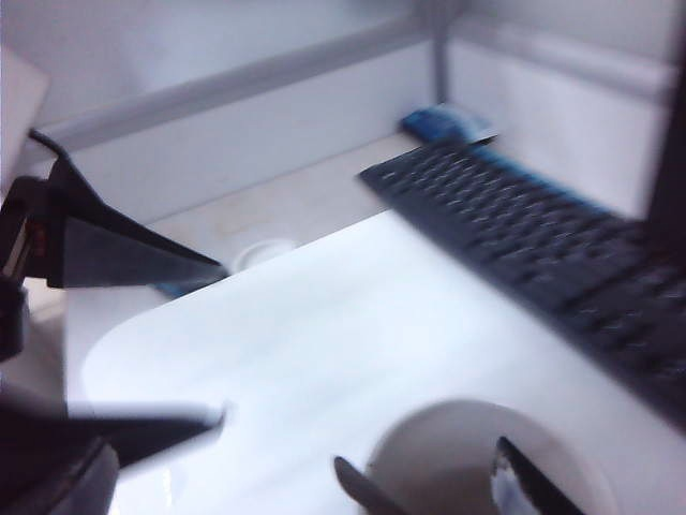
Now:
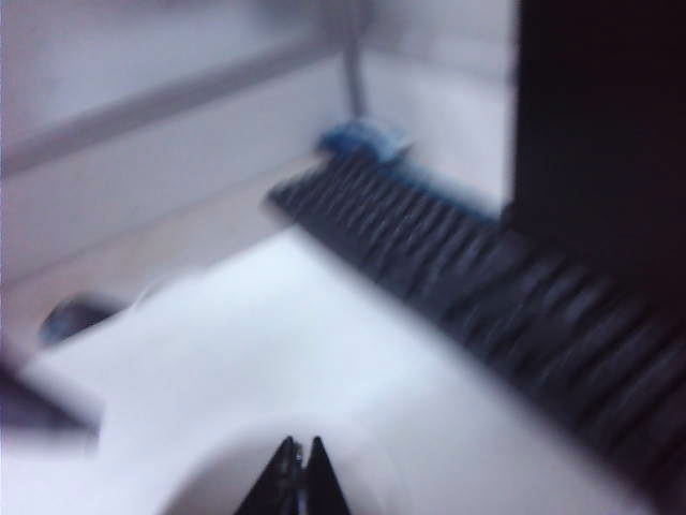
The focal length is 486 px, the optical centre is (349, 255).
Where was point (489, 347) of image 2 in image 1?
[601, 343]
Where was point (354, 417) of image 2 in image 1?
[463, 393]
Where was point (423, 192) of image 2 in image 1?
[521, 187]
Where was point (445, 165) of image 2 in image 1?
[529, 160]
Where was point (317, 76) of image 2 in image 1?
[408, 61]
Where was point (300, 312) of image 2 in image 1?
[401, 291]
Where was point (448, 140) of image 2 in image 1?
[537, 135]
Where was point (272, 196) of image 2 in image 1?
[367, 178]
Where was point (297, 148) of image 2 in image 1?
[379, 130]
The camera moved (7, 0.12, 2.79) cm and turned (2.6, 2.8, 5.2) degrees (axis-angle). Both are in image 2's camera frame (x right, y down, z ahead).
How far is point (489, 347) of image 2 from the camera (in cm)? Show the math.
Match in image 1: (601, 343)
Lens distortion: small
Corrected for the turn = (601, 343) rotated by (-2.6, -2.8, -5.2) degrees = (581, 342)
Shift in x = 581 - 489 = 92 px
Pixels from centre = 581 - 349 = 232 px
Depth = (focal length · move right - pixels from centre · move ahead) / shift = (486 · 7 - 232 · 2.79) / 92 = (3402 - 647.28) / 92 = 2754.72 / 92 = 29.9 cm
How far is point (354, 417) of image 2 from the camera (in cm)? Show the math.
Match in image 1: (463, 393)
Lens distortion: small
Corrected for the turn = (463, 393) rotated by (-2.6, -2.8, -5.2) degrees = (453, 406)
Shift in x = 453 - 354 = 99 px
Pixels from centre = 453 - 349 = 104 px
Depth = (focal length · move right - pixels from centre · move ahead) / shift = (486 · 7 - 104 · 2.79) / 99 = (3402 - 290.16) / 99 = 3111.84 / 99 = 31.4 cm
